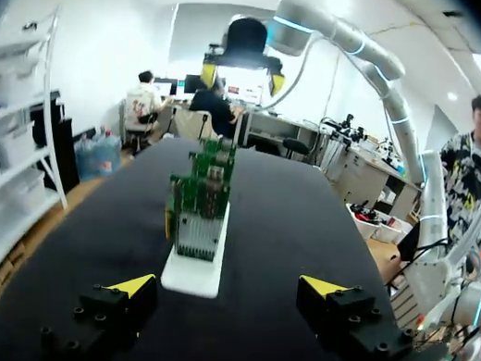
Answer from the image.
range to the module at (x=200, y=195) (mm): 199
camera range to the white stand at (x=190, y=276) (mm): 263
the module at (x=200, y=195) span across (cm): 6.1
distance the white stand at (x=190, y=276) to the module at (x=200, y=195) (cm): 13.0
